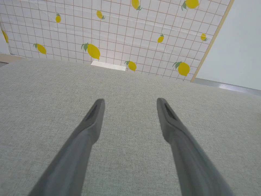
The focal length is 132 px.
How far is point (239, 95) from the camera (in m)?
0.361
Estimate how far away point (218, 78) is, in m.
1.056
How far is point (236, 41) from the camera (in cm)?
88.5
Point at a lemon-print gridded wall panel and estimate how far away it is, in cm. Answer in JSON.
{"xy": [114, 32], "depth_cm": 74.4}
